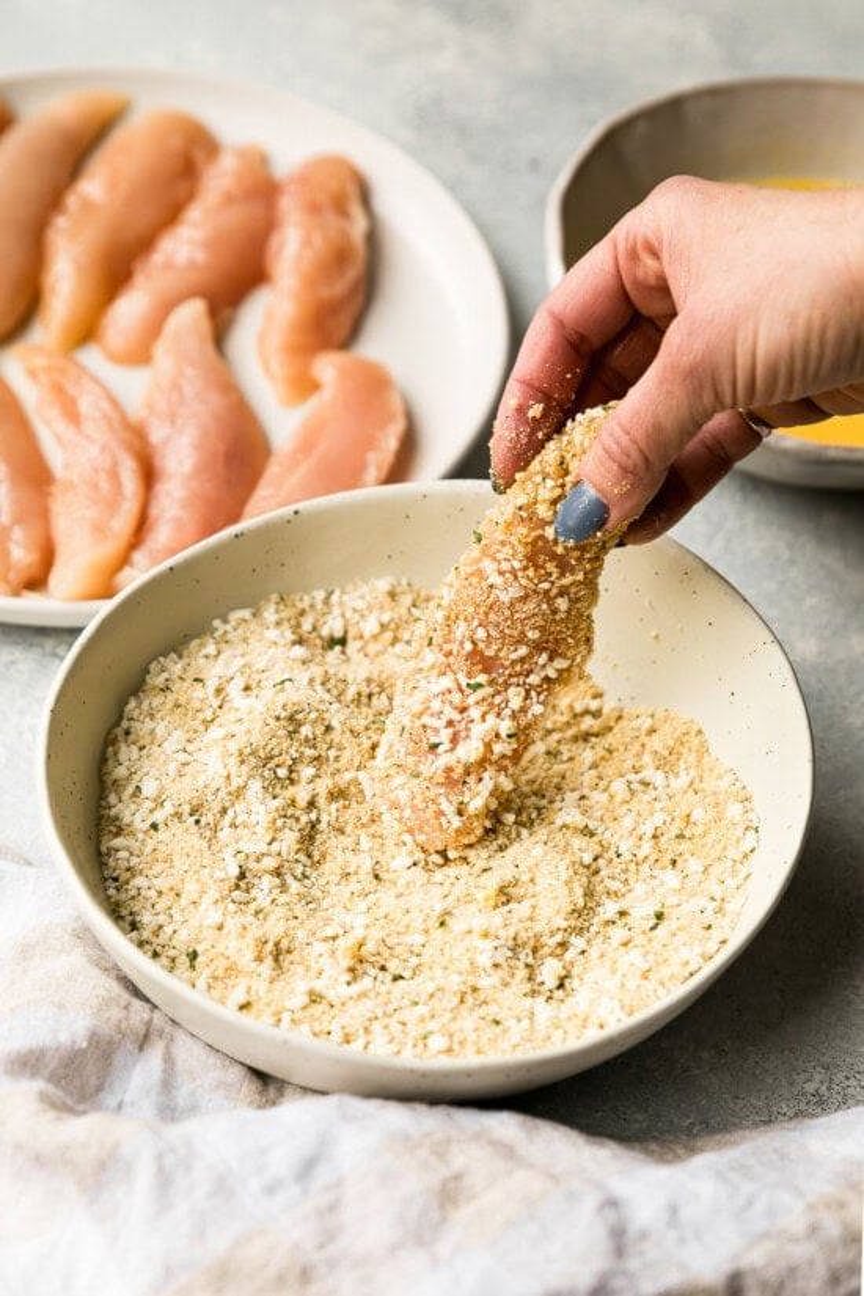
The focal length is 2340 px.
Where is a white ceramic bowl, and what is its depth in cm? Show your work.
Location: (424, 539)
Opposite edges: (41, 753), (801, 721)
Apparent size = √((801 − 41)² + (753 − 721)²) = 761 px
Real size ≈ 20.6 cm
Distance = focal length × real size / apparent size = 2340 × 20.6 / 761 = 63.3 cm
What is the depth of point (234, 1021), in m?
0.547
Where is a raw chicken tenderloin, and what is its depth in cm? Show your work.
Location: (492, 652)
Opposite edges: (417, 844), (593, 410)
Apparent size = √((593 − 417)² + (844 − 410)²) = 468 px
Real size ≈ 12.2 cm
Distance = focal length × real size / apparent size = 2340 × 12.2 / 468 = 61.0 cm
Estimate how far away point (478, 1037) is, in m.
0.563
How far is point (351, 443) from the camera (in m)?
0.750
